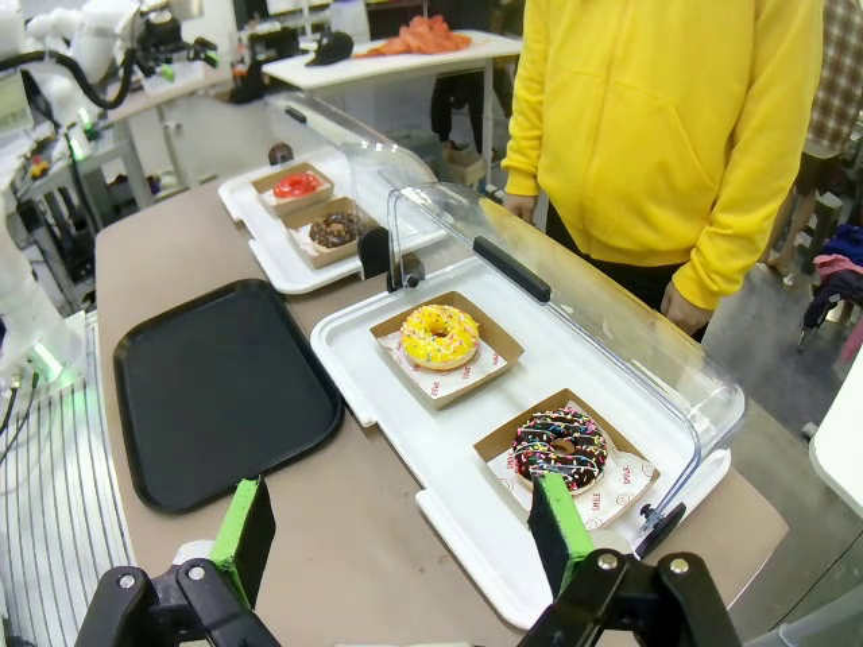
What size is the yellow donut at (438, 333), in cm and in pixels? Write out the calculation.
True size ≈ 9.0 cm
Edges: (402, 337), (479, 337)
Size in the image = 479 − 402 = 77 px
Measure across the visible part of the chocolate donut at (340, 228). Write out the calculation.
True size ≈ 8.5 cm
Edges: (311, 239), (359, 220)
Size in the image = √((359 − 311)² + (239 − 220)²) = 52 px
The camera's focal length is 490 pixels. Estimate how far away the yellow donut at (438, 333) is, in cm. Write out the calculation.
Distance = focal length × true size / size in the image = 490 × 9.0 / 77 = 57.3 cm
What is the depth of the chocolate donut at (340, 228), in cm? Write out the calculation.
Distance = focal length × true size / size in the image = 490 × 8.5 / 52 = 80.1 cm
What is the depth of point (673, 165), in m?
0.585
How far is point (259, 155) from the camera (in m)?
3.098
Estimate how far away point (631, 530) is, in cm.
40.2
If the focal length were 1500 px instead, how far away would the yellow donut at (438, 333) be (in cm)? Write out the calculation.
Distance = focal length × true size / size in the image = 1500 × 9.0 / 77 = 175.3 cm
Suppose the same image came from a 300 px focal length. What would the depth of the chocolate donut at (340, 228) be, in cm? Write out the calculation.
Distance = focal length × true size / size in the image = 300 × 8.5 / 52 = 49.0 cm
